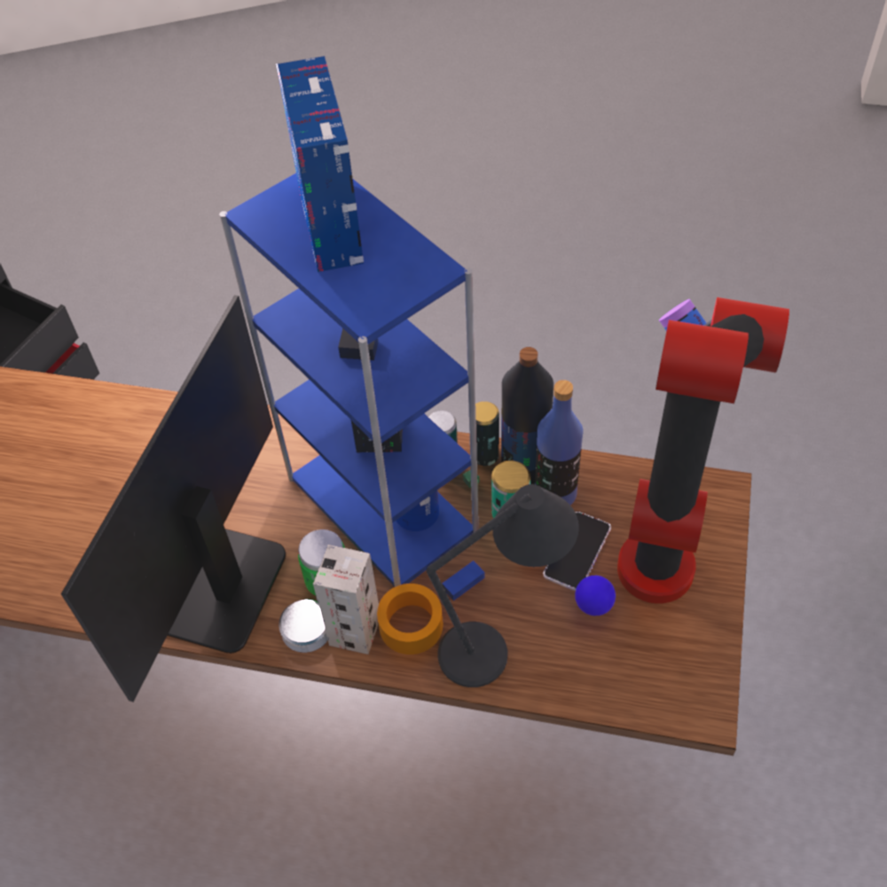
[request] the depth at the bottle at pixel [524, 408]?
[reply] approximately 1.90m
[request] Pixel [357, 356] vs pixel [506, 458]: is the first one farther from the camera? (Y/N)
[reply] N
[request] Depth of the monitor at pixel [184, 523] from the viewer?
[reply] approximately 1.75m
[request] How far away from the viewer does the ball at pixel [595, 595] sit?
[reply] approximately 1.86m
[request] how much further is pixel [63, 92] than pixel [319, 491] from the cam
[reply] approximately 1.96m
